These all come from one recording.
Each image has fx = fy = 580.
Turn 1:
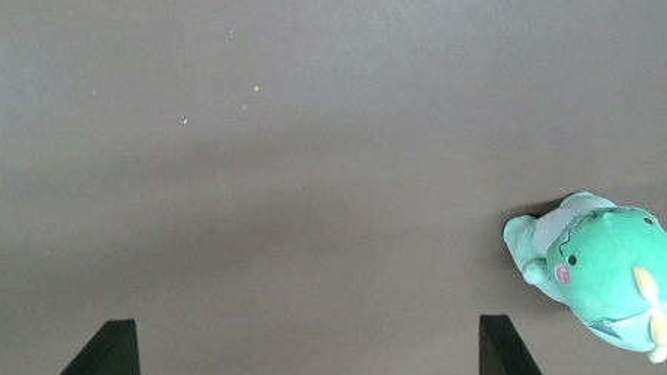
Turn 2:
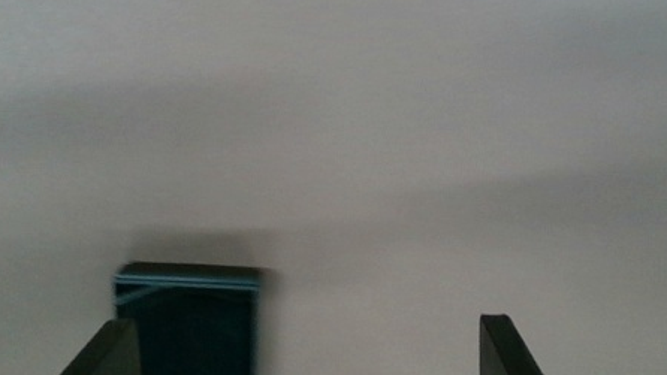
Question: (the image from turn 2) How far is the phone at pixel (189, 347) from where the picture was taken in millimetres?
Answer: approximately 289mm

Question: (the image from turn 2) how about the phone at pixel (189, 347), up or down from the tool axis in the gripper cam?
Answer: down

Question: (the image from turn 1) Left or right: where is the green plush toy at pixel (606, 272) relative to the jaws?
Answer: right

